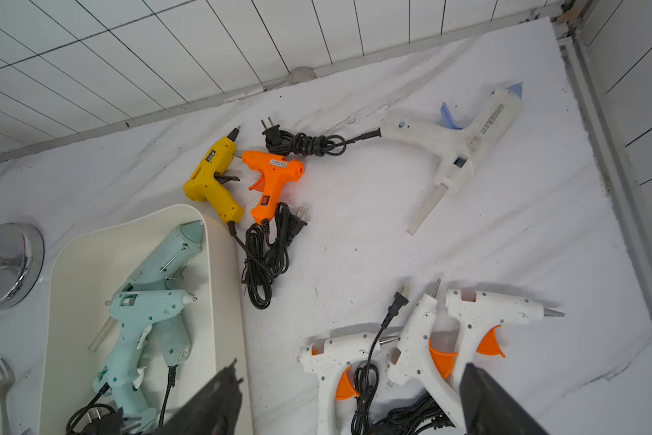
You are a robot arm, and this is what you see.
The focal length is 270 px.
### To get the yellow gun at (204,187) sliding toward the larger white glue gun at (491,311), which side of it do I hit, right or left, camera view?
Left

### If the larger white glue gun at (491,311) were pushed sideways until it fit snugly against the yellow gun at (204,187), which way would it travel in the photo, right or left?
Left

